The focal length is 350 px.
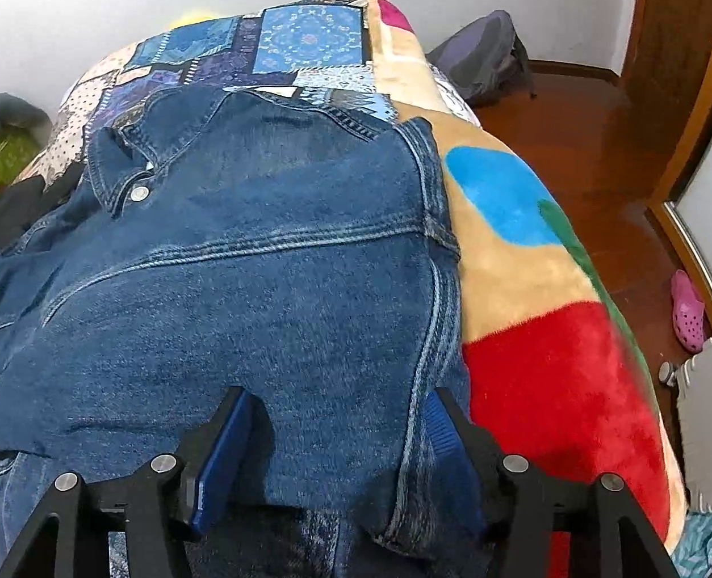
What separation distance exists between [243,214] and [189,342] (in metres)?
0.074

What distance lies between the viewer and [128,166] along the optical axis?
26.2 cm

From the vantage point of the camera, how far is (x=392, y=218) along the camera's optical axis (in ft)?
0.526

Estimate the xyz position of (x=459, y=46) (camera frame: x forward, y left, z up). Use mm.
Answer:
(1067, -407, 936)

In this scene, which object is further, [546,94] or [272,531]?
[546,94]

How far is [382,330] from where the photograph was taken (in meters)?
0.131

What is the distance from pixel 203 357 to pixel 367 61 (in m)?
0.585

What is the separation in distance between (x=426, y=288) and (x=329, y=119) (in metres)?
0.160

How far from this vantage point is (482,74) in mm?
1073

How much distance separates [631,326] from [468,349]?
847 millimetres

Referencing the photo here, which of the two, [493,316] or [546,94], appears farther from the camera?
[546,94]

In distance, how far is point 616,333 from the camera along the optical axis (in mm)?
156

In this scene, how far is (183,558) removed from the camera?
4.7 cm

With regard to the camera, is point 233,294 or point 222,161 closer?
point 233,294

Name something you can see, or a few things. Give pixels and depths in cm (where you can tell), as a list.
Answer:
- blue denim jacket (233, 285): 14.1 cm
- pink clog (687, 319)
- grey backpack (483, 58): 103.8 cm

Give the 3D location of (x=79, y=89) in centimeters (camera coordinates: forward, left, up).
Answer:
(47.5, 57.2, 43.9)

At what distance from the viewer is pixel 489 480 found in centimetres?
7.0

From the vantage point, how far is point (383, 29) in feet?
1.814
